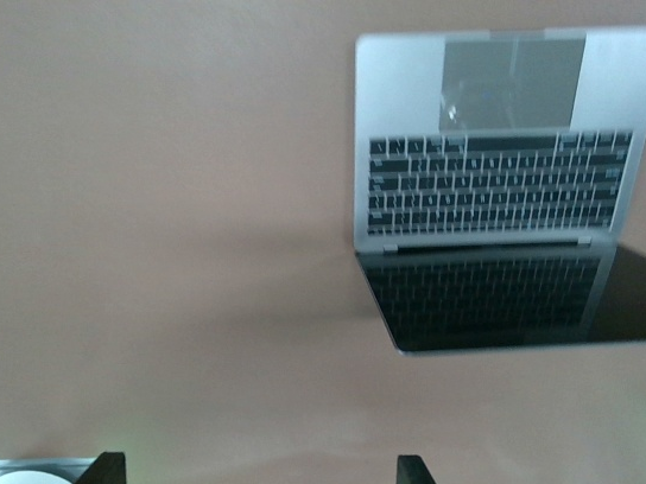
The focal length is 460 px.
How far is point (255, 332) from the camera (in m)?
0.54
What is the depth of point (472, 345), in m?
0.33
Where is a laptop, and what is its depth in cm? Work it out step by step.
Location: (500, 139)
Endpoints: (355, 193), (633, 187)
Apparent span = √((633 − 355)² + (193 − 187)²) = 278 px
True span ≈ 30.2 cm
Distance from the camera = focal length × true span ÷ apparent span = 460 × 30.2 ÷ 278 = 50.0 cm
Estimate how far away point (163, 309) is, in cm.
52.6
